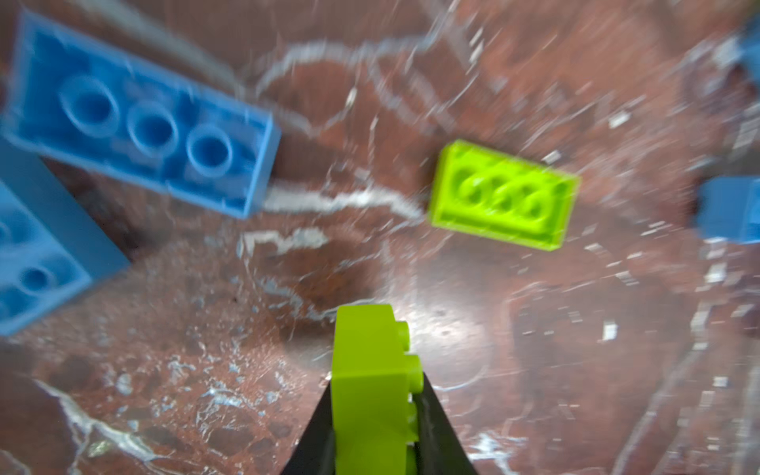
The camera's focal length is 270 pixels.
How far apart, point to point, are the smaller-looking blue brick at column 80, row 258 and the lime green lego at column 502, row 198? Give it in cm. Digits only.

16.0

